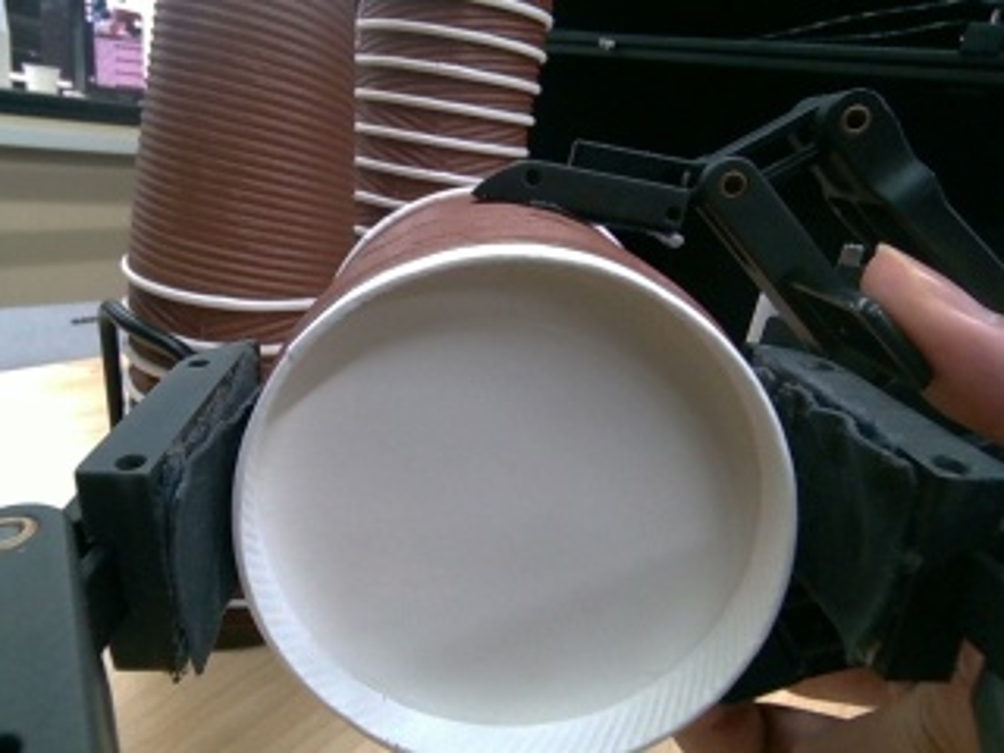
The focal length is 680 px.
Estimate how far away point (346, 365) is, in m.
0.084
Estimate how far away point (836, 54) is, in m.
1.048
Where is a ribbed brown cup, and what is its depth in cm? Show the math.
Pixel: (246, 139)
Edge pixels: (141, 144), (351, 154)
Apparent size = sqrt((351 - 141)^2 + (154 - 144)^2) = 210 px
Physical size ≈ 7.0 cm
Distance = focal length * physical size / apparent size = 680 * 7.0 / 210 = 22.7 cm
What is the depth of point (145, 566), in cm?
7.4
